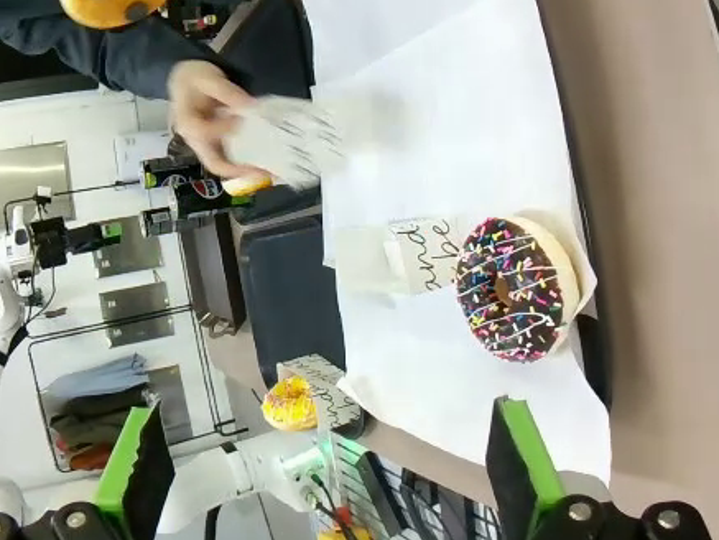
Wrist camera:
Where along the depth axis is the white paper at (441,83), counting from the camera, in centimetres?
41.3 centimetres
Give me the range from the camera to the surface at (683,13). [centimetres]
25.7 centimetres
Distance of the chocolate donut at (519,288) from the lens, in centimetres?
35.3 centimetres
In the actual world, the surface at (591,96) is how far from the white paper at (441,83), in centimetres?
12.3 centimetres
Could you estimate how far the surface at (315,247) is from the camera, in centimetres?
70.0 centimetres
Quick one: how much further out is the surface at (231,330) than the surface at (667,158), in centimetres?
74.3 centimetres
